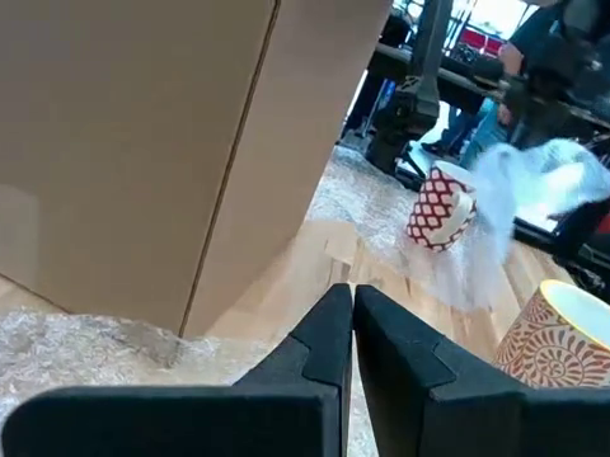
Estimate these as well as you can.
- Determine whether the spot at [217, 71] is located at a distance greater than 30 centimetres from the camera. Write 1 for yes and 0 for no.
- 0
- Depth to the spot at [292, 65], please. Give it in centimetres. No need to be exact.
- 20 centimetres
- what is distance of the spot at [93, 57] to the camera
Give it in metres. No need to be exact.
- 0.19 metres
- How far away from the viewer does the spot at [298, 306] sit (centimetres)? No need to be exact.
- 35 centimetres
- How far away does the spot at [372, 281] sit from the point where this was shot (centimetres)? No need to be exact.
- 42 centimetres
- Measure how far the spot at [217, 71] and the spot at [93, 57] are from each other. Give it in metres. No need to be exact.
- 0.06 metres
